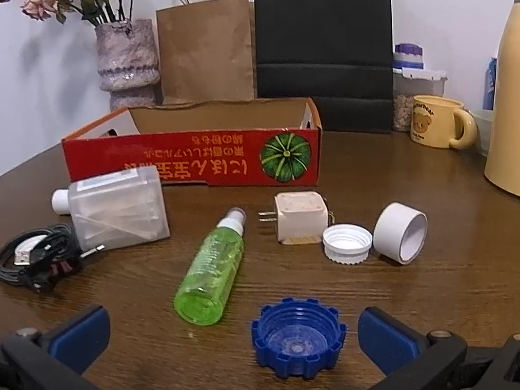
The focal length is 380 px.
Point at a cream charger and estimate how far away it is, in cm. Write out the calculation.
Position in the image: (298, 220)
Endpoints: (293, 191), (296, 244)
Size in pixels = √((296 - 293)² + (244 - 191)²) = 53 px
True size ≈ 4.9 cm
Distance = focal length × true size / size in pixels = 380 × 4.9 / 53 = 35.1 cm
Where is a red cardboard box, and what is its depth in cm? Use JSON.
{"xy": [182, 162], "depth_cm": 45.0}
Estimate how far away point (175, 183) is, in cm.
47.3
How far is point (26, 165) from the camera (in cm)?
63.6
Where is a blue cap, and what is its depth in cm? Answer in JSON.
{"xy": [298, 344], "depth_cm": 21.0}
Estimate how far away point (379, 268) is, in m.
0.289
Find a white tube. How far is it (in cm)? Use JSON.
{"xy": [400, 231], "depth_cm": 27.0}
